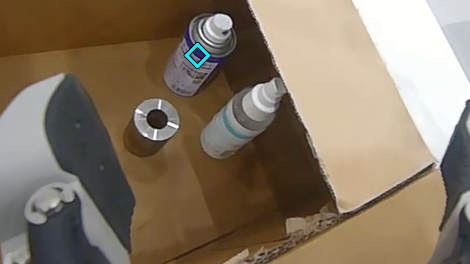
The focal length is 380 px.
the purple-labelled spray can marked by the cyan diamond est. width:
1.6 inches
